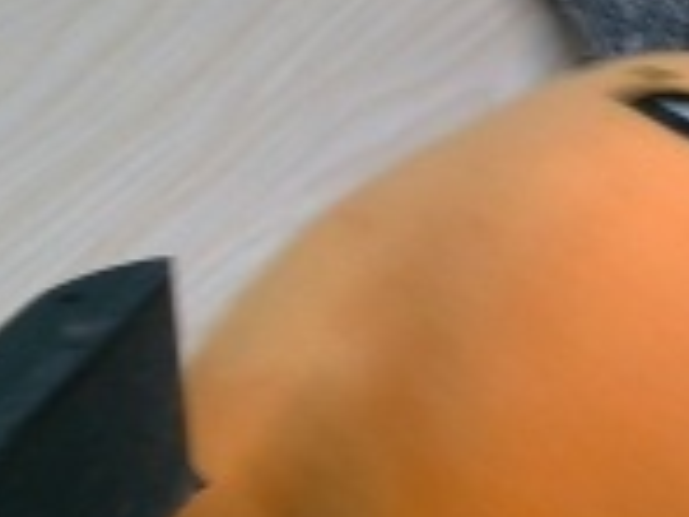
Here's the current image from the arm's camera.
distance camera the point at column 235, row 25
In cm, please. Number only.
33.3

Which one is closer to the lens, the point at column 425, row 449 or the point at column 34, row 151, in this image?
point at column 425, row 449

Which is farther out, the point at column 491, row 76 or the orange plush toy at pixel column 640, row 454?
point at column 491, row 76

